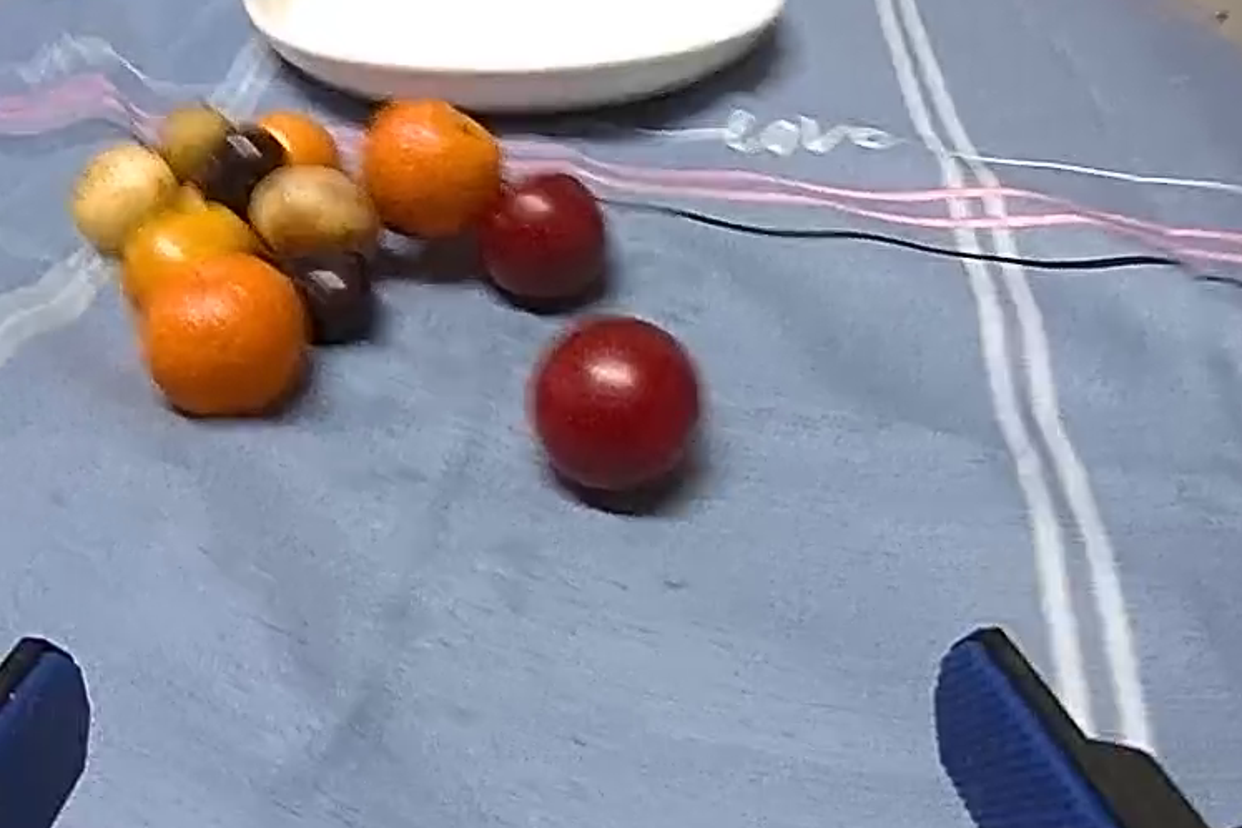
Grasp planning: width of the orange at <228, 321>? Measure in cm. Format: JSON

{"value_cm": 4.5}

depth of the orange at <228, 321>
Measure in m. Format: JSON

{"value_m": 0.256}

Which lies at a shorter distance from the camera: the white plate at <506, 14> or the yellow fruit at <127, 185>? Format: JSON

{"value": "yellow fruit"}

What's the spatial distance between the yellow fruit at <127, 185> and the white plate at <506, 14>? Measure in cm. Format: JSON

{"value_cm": 24.3}

